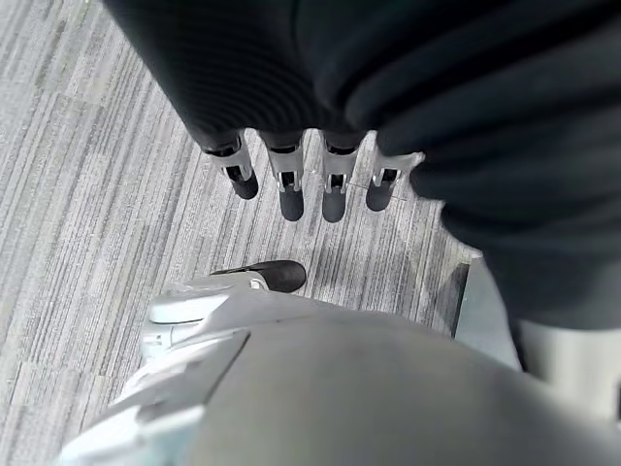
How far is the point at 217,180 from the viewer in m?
0.503

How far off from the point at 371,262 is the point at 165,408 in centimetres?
48.8

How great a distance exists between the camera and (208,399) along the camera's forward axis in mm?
90

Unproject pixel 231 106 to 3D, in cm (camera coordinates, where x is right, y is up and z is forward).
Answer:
(-2.2, 3.8, 7.9)

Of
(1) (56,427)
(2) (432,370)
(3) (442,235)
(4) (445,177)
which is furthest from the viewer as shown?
(3) (442,235)

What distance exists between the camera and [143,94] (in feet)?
1.584

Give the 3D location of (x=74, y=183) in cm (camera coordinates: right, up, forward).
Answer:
(-36.5, 10.0, 45.4)

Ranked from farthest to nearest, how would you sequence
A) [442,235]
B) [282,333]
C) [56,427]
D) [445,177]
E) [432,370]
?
[442,235], [56,427], [282,333], [432,370], [445,177]

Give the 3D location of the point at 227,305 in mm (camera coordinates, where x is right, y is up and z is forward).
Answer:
(-68, -42, 227)

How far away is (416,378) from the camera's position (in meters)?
0.086

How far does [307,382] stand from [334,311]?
77mm

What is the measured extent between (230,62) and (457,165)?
0.172ft

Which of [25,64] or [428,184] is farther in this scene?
[25,64]

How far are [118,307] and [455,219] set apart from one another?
1.694 ft

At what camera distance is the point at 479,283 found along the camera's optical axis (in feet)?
1.726

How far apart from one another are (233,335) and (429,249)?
51.5 cm

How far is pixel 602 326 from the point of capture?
0.068 meters

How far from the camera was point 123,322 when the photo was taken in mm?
457

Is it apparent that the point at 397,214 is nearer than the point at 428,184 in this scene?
No

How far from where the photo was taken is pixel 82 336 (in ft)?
1.453

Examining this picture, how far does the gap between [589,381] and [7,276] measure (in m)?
0.619

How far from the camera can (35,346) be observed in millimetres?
428

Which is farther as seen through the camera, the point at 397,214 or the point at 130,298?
the point at 397,214
